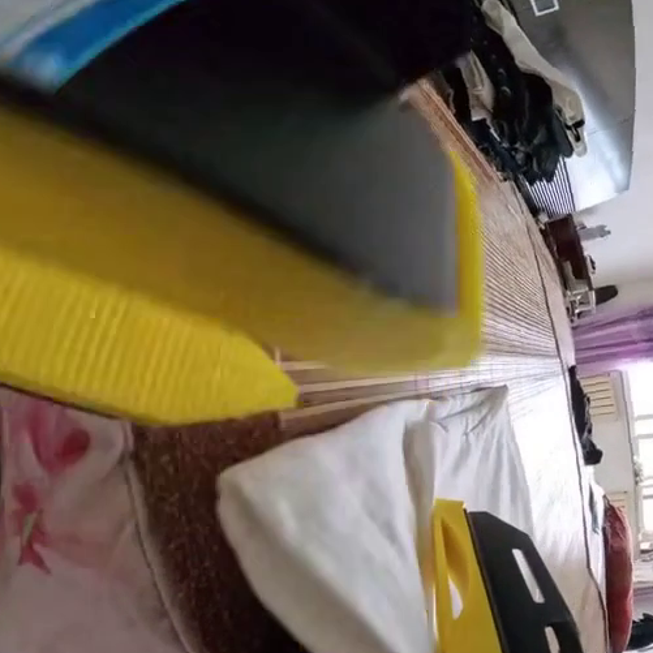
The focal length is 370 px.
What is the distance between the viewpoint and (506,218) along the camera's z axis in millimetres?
869

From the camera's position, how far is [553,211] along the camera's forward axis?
2020mm

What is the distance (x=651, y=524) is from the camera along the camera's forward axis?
106.65 inches

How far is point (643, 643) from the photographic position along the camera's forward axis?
4.464ft

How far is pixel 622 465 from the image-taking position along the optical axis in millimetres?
3117

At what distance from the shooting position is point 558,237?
2.193 metres

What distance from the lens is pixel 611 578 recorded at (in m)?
1.052

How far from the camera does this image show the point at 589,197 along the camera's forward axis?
6.032 ft
